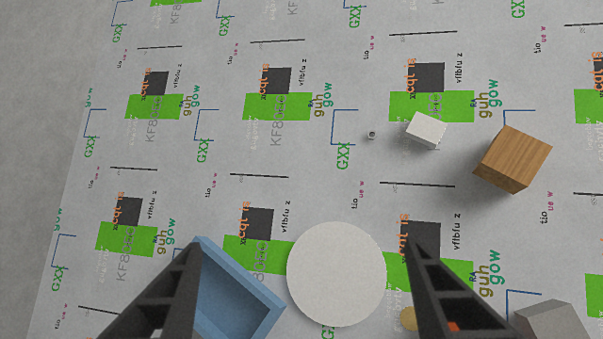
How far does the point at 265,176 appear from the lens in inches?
15.99

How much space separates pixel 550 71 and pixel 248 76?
12.98 inches

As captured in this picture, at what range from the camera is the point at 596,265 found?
1.008 feet

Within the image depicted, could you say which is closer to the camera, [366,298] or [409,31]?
[366,298]

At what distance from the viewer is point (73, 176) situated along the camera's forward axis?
47.7 cm

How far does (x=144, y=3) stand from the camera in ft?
1.704

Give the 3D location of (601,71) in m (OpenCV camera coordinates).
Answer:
(0.291, -0.095, 0.342)

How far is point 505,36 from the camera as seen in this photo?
37.4 centimetres

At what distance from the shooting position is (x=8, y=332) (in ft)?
4.620

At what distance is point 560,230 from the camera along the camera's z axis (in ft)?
1.051

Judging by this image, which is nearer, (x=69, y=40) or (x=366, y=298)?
(x=366, y=298)

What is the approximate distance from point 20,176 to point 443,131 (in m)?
1.872

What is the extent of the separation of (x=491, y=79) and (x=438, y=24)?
86mm

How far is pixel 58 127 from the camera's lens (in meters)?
1.596

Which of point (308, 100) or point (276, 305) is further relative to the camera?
point (308, 100)

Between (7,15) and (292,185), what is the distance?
230.7 cm

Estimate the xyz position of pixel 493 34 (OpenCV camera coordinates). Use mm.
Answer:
(205, -145, 378)
